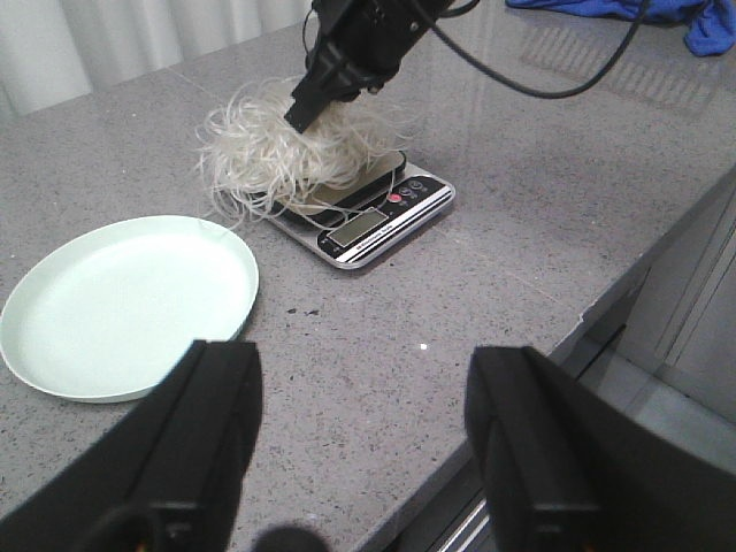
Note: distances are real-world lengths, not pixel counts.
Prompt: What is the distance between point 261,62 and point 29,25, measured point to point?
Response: 10.9in

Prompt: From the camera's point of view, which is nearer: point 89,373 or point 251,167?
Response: point 89,373

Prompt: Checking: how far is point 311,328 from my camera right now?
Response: 16.6in

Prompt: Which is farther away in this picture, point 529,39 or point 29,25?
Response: point 529,39

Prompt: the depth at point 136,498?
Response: 2.8in

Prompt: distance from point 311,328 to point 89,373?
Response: 6.0in

